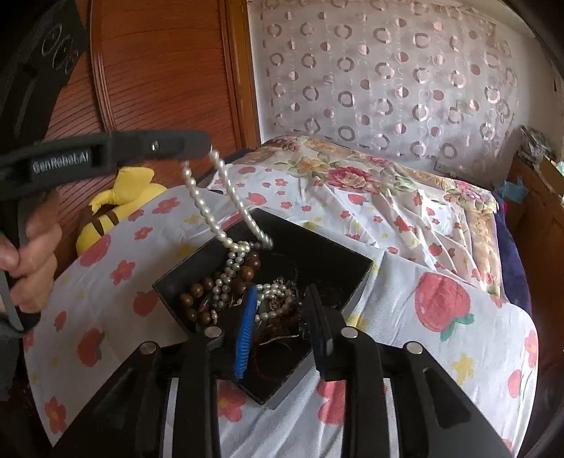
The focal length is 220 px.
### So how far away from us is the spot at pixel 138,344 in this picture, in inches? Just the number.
6.5

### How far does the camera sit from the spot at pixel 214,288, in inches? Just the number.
7.1

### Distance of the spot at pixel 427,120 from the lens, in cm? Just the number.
124.9

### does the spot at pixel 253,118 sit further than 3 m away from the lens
no

